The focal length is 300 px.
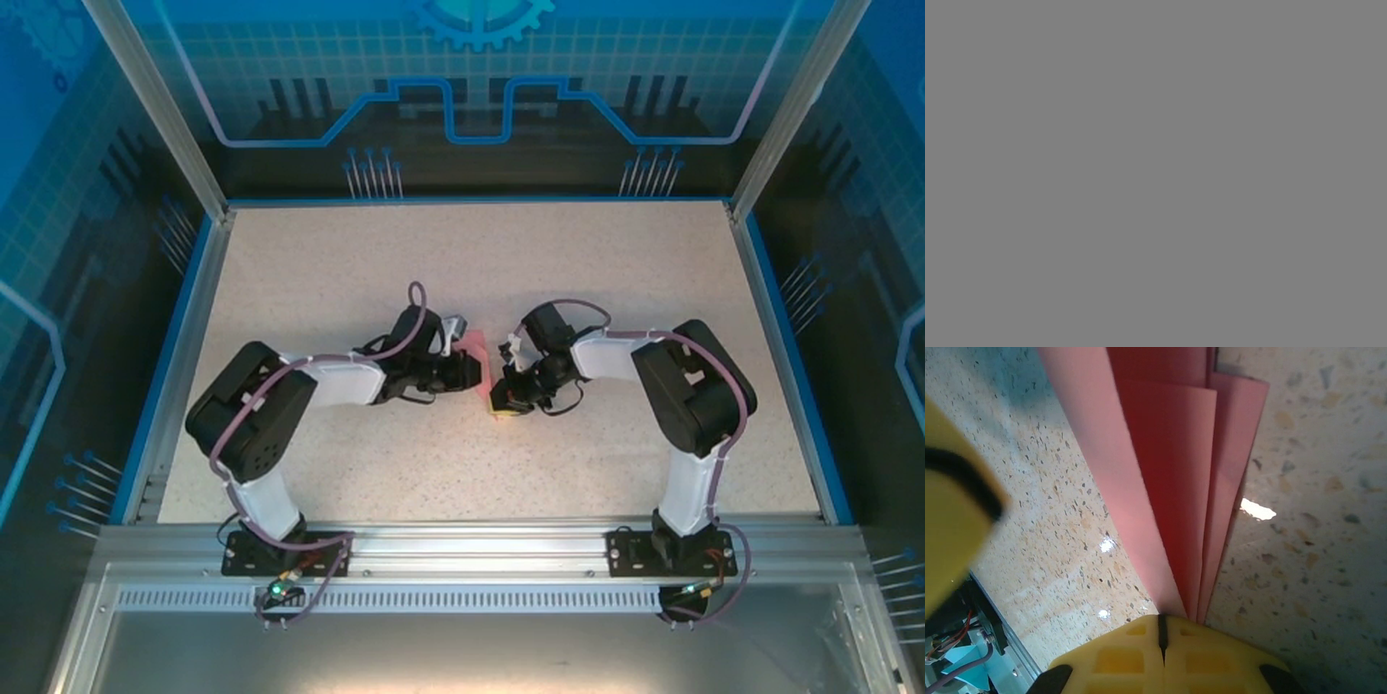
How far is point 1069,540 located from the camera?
0.13 m

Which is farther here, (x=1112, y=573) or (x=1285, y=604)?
(x=1112, y=573)

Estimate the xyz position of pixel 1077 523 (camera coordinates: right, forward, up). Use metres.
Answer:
(-0.030, 0.115, -0.001)

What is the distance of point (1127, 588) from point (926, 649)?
388 mm

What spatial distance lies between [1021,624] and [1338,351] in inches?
11.36

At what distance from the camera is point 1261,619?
6.6cm

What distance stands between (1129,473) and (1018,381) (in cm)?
7.1

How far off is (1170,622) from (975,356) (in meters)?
0.14

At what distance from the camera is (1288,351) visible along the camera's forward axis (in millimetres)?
45

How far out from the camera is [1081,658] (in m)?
0.07

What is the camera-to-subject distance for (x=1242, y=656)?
6.5 cm

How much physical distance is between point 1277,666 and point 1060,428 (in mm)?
92

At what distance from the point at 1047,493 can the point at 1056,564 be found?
0.04 metres

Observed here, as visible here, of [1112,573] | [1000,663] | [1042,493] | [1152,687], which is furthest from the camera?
[1000,663]

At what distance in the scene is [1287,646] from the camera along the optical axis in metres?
0.06

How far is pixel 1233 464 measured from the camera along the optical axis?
2.24 inches

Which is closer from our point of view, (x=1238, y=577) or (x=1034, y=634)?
(x=1238, y=577)

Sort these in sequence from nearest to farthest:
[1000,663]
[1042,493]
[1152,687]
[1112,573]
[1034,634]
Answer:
[1152,687]
[1112,573]
[1042,493]
[1034,634]
[1000,663]

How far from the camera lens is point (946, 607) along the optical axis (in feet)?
1.20

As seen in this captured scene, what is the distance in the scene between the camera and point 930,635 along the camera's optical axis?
365 mm

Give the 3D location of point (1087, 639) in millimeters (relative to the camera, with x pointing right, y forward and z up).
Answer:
(-35, 154, -61)

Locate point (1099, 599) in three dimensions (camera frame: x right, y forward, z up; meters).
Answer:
(-0.024, 0.126, -0.033)

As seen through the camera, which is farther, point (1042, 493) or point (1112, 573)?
point (1042, 493)
